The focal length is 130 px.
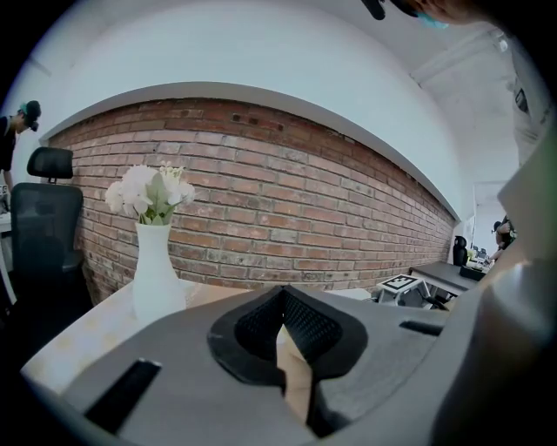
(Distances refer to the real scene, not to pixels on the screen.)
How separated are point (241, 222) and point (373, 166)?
2.589 feet

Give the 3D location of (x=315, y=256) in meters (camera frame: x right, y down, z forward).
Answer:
(0.166, 0.162, 0.602)

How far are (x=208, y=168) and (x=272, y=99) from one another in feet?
1.225

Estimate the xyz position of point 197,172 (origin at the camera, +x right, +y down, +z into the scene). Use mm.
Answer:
(-331, -203, 460)

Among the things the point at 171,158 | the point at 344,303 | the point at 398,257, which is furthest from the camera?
the point at 398,257

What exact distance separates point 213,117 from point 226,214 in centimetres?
43.8

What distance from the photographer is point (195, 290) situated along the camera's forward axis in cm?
31.8

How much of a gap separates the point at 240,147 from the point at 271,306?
56.9cm

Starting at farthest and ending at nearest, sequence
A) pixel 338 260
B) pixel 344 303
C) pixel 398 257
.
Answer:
pixel 398 257 → pixel 338 260 → pixel 344 303

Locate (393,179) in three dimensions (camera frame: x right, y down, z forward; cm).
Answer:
(75.8, -29.2, 69.8)

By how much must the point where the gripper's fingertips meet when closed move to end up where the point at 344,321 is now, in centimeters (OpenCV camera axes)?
(2.4, -0.4, -5.7)

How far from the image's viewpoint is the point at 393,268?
76.8cm

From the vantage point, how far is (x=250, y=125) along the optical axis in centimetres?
48.5

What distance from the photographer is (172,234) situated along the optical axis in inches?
17.91

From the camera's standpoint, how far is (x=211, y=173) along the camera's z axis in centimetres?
47.4

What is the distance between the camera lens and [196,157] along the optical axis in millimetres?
452

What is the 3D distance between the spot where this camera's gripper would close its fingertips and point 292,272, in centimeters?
50.7

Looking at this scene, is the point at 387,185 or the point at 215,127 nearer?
the point at 215,127

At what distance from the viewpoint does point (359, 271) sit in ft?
2.225

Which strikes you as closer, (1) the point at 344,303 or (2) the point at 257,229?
(1) the point at 344,303

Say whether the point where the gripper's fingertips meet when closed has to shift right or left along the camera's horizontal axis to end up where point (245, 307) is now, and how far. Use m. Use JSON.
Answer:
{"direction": "left", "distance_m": 0.029}

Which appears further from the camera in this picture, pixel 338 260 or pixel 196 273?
pixel 338 260

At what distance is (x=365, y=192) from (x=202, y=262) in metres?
0.872

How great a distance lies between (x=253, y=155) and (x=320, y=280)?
2.168 feet

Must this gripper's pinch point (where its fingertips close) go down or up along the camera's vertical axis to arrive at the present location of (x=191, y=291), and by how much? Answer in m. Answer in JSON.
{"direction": "down", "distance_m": 0.143}

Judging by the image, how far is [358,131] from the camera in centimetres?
48.6

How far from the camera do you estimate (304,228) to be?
0.577m
